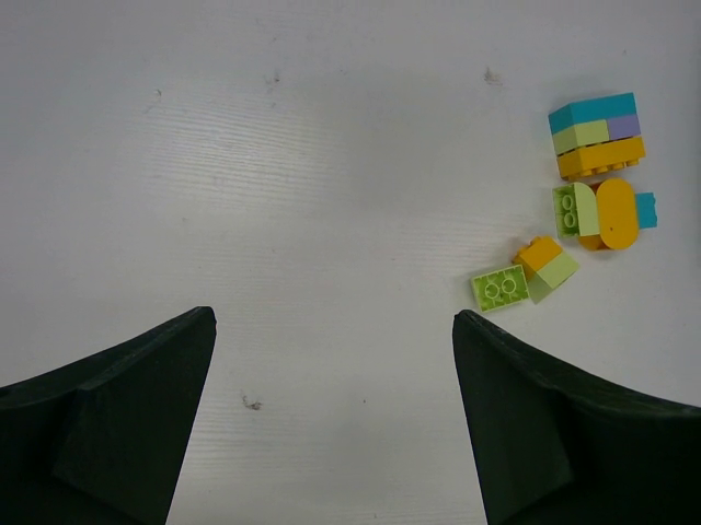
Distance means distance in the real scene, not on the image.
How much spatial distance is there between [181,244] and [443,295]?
0.225 metres

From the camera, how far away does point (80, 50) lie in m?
0.334

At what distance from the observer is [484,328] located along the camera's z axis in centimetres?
12.0

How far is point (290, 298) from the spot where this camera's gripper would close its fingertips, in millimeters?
212

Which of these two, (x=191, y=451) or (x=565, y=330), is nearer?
(x=191, y=451)

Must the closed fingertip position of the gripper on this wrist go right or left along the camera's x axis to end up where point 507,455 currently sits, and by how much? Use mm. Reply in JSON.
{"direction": "right", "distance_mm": 42}

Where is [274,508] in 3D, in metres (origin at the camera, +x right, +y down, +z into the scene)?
(-0.060, 0.200, 0.355)

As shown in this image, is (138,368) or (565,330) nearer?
(138,368)

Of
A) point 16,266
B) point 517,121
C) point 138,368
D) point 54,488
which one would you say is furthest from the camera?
point 517,121

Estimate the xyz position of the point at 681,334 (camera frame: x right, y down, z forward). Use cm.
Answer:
(32.7, 6.3, 41.2)

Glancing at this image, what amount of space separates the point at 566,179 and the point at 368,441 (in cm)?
29.7

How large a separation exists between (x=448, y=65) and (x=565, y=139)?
0.404 feet

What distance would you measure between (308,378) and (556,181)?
0.287 meters

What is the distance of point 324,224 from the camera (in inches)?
14.23

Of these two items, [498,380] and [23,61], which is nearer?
[498,380]

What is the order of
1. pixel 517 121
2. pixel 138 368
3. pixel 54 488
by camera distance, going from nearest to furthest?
pixel 54 488, pixel 138 368, pixel 517 121

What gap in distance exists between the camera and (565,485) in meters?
0.071

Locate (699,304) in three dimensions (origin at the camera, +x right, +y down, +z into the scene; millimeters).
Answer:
(346, 35, 415)

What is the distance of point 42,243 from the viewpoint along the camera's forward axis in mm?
330

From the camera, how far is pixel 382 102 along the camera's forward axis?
36.9cm

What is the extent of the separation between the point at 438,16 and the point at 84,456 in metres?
0.416

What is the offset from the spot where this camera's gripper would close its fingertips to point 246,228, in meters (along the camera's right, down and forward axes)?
(-0.076, -0.051, 0.203)

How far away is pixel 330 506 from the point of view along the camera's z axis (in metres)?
0.362

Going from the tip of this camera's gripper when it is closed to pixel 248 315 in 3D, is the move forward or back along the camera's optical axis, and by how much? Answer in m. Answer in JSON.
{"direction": "forward", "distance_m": 0.203}

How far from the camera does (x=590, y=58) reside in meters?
0.398

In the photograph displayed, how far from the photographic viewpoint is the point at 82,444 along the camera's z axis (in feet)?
0.255

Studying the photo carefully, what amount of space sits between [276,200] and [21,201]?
196 millimetres
